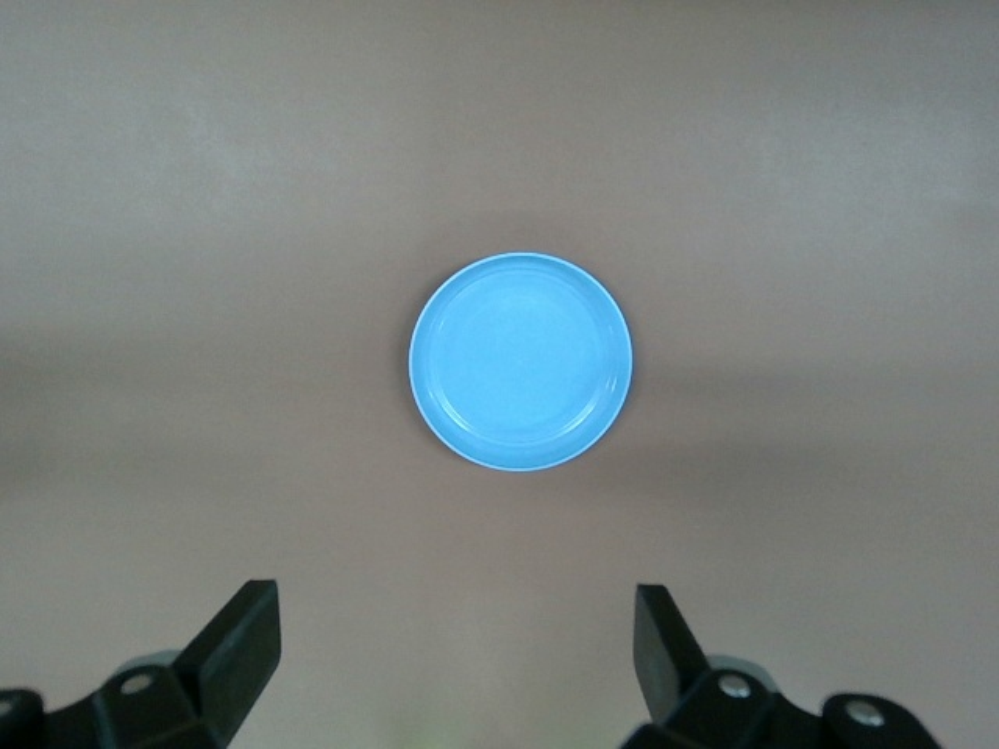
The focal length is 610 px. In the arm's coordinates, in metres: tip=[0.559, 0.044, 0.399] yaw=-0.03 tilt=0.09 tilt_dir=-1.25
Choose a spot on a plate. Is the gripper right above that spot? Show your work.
Plate: at (522, 342)
Where the gripper would land: (474, 359)
Offset right in the image: about 0.044 m
Offset up in the image: about 0.014 m
Image right, in the arm's axes = (cos(yaw), sin(yaw)) = (cos(-0.03), sin(-0.03)) = (1.000, -0.030)
Image up, in the arm's axes = (-sin(yaw), cos(yaw)) = (0.030, 1.000)
Move = offset right * image right + offset up * image up = 0.044 * (1.000, -0.030) + 0.014 * (0.030, 1.000) = (0.044, 0.013) m
Target = tip + move = (0.559, 0.044) + (0.044, 0.013) = (0.603, 0.057) m
Distance to move = sqrt(0.044^2 + 0.013^2) = 0.046 m
Lined up (within 0.02 m)? 0.046 >= 0.02, so no
